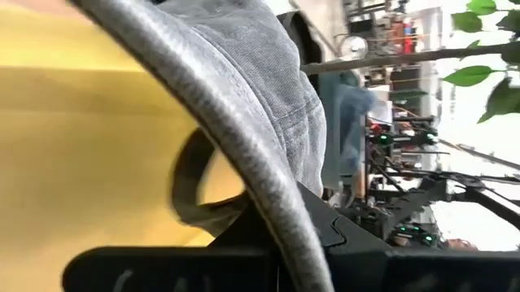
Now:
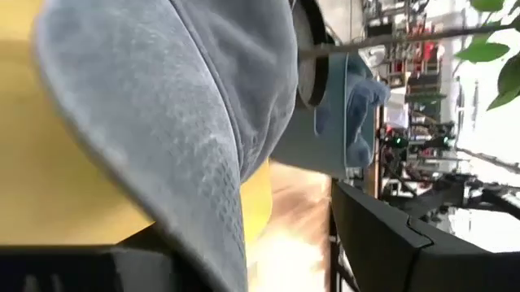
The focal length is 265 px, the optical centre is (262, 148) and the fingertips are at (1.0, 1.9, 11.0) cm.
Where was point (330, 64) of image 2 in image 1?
[320, 78]
